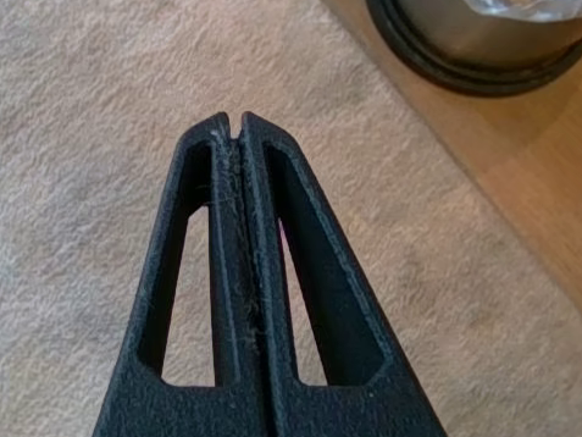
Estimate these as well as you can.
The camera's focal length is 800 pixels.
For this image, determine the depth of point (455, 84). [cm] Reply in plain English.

76.9 cm.

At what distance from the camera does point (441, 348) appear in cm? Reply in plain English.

That's 73.0 cm.

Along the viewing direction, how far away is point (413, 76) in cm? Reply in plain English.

Looks like 77.8 cm.

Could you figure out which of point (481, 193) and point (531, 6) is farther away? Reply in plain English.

It's point (481, 193).

